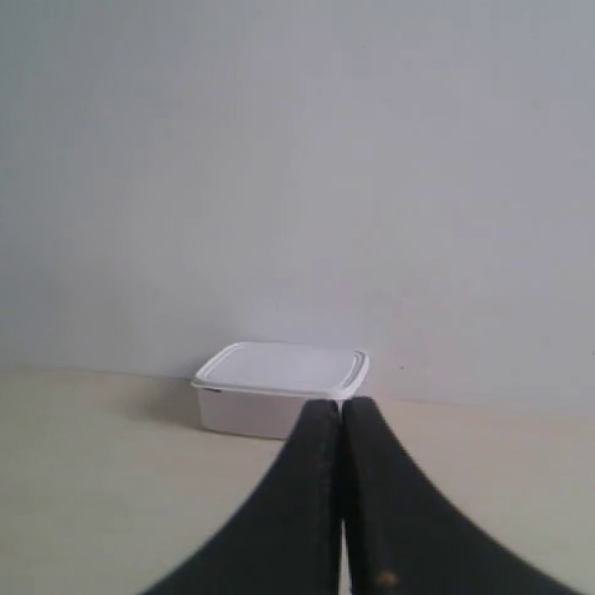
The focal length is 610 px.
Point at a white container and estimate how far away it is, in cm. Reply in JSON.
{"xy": [253, 387], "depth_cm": 65.9}
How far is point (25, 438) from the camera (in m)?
0.678
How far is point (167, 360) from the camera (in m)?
0.822
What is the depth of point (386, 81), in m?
0.657
